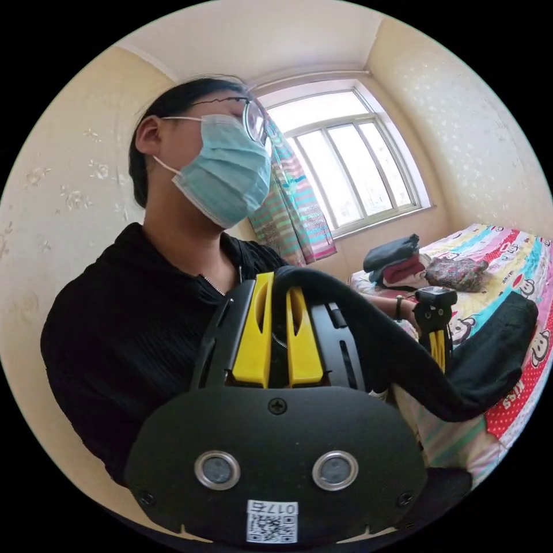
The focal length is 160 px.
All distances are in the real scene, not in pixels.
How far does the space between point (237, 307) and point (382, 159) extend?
7.900 feet

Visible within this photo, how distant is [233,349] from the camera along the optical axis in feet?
0.22

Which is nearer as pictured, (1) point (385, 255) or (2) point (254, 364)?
(2) point (254, 364)

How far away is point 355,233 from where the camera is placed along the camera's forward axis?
4.947 ft

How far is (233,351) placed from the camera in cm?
6.7

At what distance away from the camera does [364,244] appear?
151.8 cm

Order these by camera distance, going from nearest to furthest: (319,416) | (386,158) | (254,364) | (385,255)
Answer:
(319,416) < (254,364) < (385,255) < (386,158)

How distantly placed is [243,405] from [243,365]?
0.065ft

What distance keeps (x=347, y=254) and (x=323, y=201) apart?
2.143ft

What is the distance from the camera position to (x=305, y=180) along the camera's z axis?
4.446 ft

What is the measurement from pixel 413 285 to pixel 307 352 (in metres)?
0.93

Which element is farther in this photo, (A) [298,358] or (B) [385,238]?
(B) [385,238]

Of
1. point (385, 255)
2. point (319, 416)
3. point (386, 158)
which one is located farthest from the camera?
point (386, 158)

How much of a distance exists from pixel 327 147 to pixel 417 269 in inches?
67.27

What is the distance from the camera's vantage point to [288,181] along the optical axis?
1.37m

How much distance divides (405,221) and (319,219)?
1.01 metres

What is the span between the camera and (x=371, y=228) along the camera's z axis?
147.0cm

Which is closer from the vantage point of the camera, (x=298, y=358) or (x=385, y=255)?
(x=298, y=358)

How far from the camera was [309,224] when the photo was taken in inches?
57.20

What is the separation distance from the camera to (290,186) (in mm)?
1377

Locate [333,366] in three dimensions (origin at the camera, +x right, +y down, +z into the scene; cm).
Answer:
(2.5, 3.6, 6.1)

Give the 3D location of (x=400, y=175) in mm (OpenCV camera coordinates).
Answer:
(1576, -1345, 1413)

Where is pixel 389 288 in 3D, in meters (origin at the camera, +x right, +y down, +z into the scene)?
(0.652, 0.041, 0.792)
